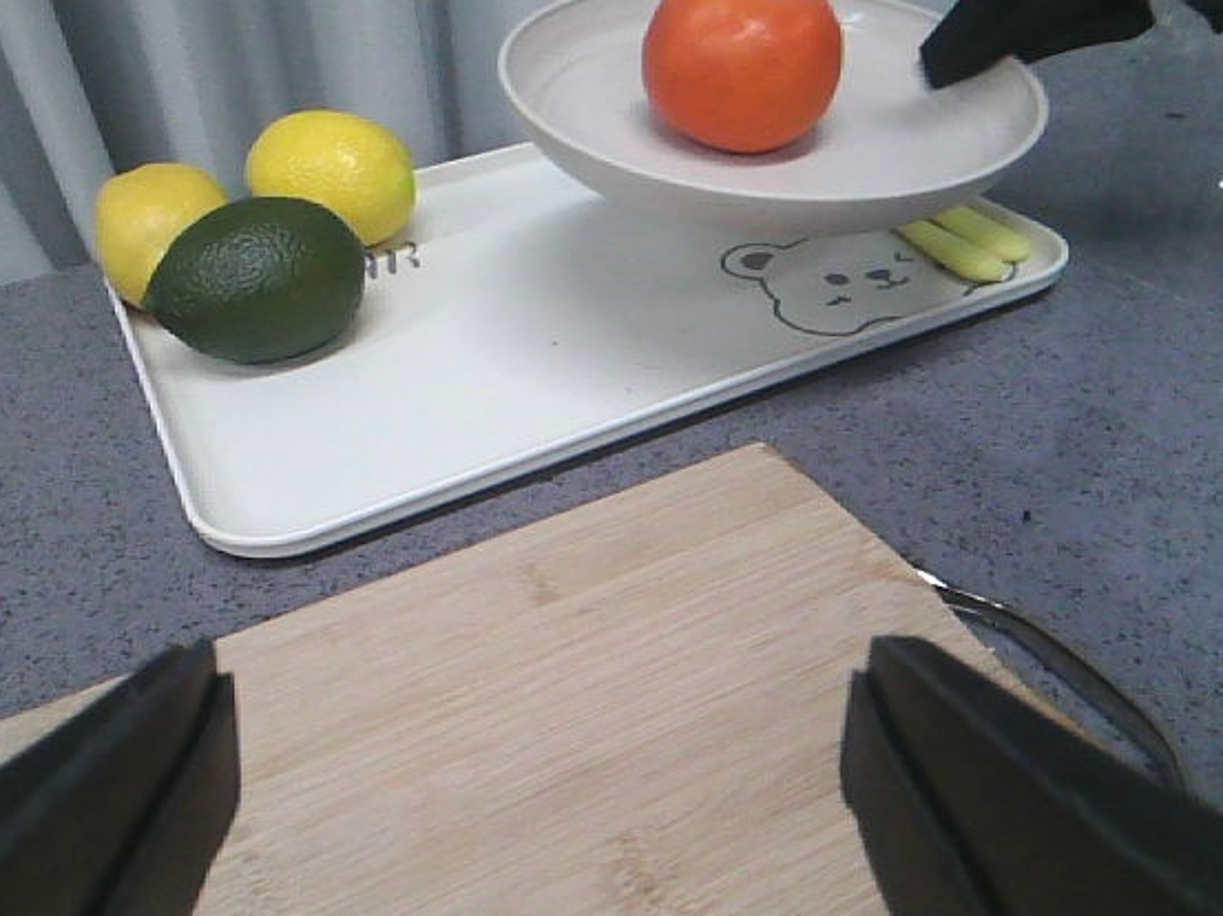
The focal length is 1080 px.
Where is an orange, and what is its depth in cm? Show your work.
Pixel: (744, 51)
Endpoints: (644, 64), (841, 64)
Size in pixels = 841 − 644 = 197 px
Actual size ≈ 6.9 cm
Depth = focal length × actual size / size in pixels = 1080 × 6.9 / 197 = 37.8 cm
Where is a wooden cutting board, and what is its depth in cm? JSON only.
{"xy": [542, 810], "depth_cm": 25.7}
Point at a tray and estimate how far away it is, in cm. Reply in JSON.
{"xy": [542, 324], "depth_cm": 46.6}
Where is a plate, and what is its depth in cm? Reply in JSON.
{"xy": [901, 151], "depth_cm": 40.9}
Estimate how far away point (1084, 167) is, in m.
0.558
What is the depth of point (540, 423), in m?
0.406
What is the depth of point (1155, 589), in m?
0.318
